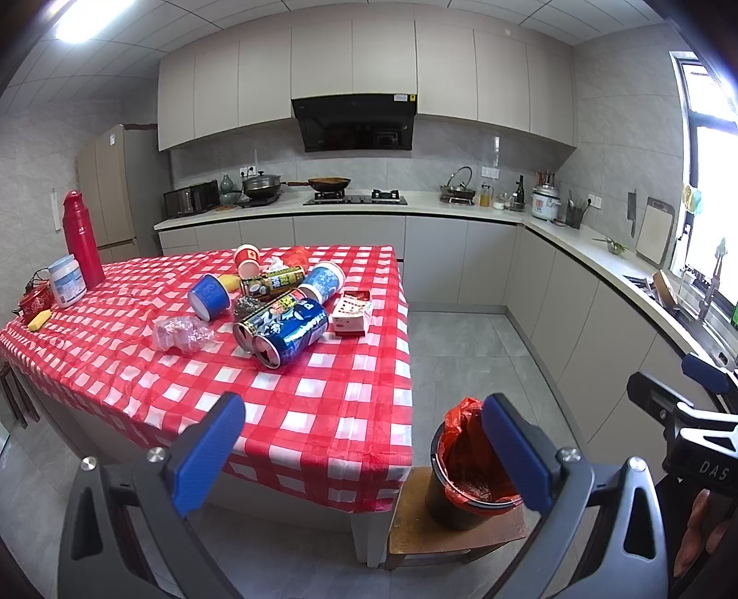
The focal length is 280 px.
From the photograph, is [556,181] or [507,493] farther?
[556,181]

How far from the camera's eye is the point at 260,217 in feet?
6.136

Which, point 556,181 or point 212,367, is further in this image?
point 556,181

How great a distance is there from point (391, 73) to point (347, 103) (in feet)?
1.309

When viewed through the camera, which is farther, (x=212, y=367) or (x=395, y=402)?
(x=212, y=367)

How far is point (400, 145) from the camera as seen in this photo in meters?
1.944

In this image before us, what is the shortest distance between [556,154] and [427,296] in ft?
6.002

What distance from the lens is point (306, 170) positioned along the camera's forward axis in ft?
7.139

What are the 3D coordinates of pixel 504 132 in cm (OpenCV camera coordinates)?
(120.5, -151.4, 176.9)

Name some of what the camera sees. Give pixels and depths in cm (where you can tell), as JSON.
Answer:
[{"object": "white jar", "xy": [67, 281]}, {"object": "blue can", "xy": [290, 332], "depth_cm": 36.5}, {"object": "blue cup", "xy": [209, 297], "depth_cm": 45.7}, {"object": "red flask", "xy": [83, 239]}, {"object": "crumpled clear bottle", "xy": [182, 332]}, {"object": "red checked table", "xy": [323, 405], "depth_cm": 32.1}]

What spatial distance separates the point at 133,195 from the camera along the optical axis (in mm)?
1661

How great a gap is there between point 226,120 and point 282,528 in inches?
101.77

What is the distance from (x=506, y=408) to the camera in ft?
0.316

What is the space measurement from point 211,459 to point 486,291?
2219 millimetres

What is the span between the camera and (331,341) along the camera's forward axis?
0.433 m

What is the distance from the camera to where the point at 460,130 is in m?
1.874

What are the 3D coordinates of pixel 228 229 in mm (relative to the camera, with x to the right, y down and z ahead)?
(-1012, -644, 1928)

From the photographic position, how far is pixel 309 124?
70.82 inches
